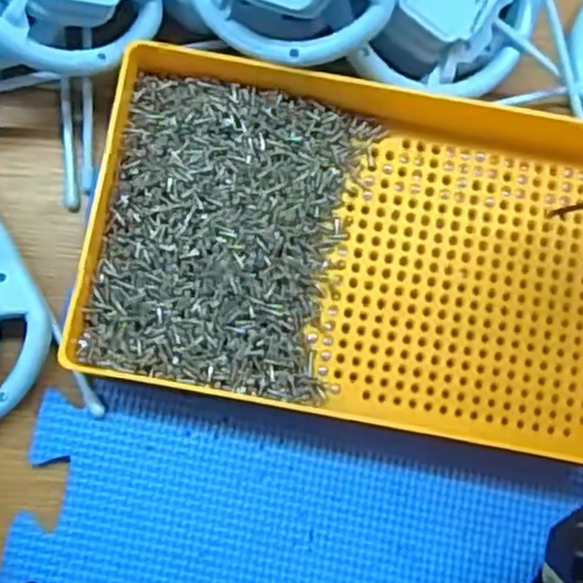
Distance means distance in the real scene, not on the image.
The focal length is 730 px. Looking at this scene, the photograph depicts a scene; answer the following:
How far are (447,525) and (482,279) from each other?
11.3 centimetres

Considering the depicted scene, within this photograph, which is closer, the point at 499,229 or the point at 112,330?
the point at 112,330

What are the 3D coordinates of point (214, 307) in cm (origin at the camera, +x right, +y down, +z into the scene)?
(-3.3, 0.7, 31.4)

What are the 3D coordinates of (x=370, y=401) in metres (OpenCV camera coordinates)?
(0.035, 0.050, 0.329)

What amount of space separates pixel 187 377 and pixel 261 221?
75 mm

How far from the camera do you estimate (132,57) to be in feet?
1.069

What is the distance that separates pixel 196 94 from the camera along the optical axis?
1.104 feet

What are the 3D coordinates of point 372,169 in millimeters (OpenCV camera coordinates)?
(38, -57, 349)

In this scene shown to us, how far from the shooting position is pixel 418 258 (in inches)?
13.46

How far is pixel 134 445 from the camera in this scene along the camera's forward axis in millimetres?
325

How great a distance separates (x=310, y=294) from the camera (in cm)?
33.2

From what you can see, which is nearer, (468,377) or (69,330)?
(69,330)

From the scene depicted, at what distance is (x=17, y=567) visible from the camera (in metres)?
0.309

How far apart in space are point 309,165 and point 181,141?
5.9cm

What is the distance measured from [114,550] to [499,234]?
226 millimetres

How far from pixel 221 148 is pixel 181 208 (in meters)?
0.034

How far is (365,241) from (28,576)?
0.695ft

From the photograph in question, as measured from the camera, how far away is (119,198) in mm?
322

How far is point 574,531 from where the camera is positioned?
269 millimetres

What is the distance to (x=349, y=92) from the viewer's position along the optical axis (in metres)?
0.343

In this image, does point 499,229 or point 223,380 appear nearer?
point 223,380
